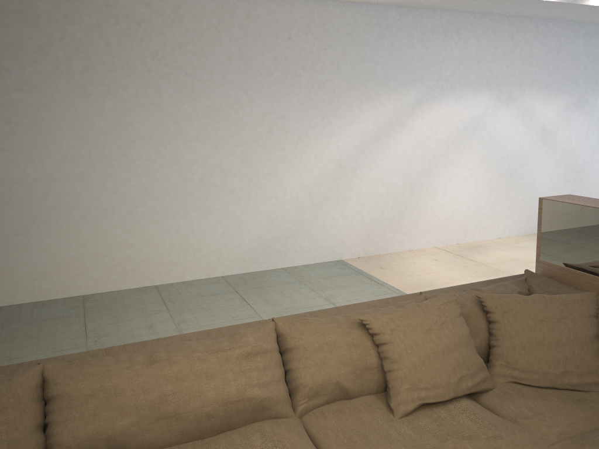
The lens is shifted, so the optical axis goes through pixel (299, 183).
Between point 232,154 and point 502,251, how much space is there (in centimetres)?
301

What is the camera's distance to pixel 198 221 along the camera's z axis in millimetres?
4561

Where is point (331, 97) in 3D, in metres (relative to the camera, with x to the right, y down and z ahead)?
(0.31, -0.82, 4.95)

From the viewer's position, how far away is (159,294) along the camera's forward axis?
4242 millimetres

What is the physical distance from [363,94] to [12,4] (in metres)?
3.05

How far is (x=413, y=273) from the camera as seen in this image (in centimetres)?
470

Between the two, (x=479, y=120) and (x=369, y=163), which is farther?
(x=479, y=120)

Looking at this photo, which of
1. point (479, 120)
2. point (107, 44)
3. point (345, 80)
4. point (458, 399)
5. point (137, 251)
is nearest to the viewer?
point (458, 399)

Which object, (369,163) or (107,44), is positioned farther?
(369,163)

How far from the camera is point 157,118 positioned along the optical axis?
4.32 metres

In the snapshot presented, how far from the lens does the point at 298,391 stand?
6.04ft

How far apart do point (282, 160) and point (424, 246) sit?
1927 mm

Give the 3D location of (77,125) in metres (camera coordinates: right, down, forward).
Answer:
(-1.75, -0.46, 4.09)

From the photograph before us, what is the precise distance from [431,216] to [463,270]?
36.2 inches

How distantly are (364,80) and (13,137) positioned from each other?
3097 millimetres

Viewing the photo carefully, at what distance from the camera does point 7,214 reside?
396 centimetres

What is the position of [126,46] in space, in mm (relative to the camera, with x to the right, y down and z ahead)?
(-1390, -1105, 4160)

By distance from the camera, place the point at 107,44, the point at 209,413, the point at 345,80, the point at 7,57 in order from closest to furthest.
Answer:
the point at 209,413
the point at 7,57
the point at 107,44
the point at 345,80

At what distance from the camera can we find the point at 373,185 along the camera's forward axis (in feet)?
17.2

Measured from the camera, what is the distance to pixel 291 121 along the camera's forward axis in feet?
15.8

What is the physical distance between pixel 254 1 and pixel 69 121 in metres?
1.86

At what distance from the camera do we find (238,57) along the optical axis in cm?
454

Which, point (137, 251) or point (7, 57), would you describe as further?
point (137, 251)
